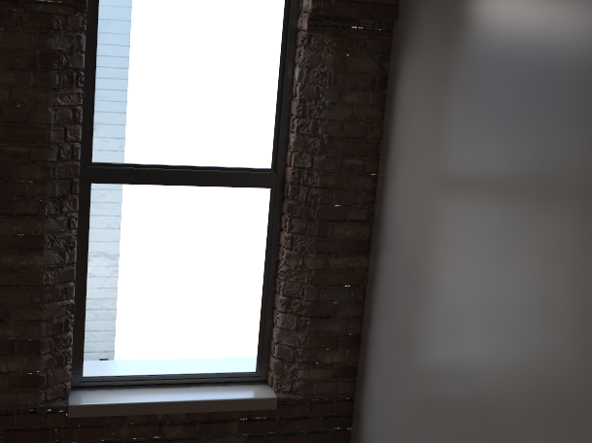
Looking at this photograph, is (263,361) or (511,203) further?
(263,361)

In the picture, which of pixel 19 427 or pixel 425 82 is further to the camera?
pixel 19 427

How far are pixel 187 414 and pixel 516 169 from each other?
79.8 inches

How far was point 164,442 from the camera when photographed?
4026mm

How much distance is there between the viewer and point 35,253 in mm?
3655

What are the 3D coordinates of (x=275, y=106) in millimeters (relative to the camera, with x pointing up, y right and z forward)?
(533, -95, 3957)

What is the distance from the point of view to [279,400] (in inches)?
162

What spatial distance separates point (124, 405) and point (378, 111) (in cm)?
175

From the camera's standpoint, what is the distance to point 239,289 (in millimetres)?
4120

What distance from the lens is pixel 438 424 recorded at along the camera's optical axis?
10.9 feet

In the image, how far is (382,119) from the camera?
3.90 m

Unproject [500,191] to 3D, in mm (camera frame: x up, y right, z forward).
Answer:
(100, 682, 2882)

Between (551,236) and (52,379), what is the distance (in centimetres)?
232

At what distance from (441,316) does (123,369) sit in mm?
1590

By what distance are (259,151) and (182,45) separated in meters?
0.60

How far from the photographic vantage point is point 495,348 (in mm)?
2912

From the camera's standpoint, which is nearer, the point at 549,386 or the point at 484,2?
the point at 549,386

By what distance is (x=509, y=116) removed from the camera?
2.82 meters

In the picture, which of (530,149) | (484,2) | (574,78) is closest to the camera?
(574,78)

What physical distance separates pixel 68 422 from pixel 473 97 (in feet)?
7.44

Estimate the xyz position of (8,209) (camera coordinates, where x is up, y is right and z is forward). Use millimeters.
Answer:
(51, -1197, 3575)

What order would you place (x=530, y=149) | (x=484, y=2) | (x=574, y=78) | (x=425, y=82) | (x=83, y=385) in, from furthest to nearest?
1. (x=83, y=385)
2. (x=425, y=82)
3. (x=484, y=2)
4. (x=530, y=149)
5. (x=574, y=78)

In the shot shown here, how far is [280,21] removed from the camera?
386 centimetres
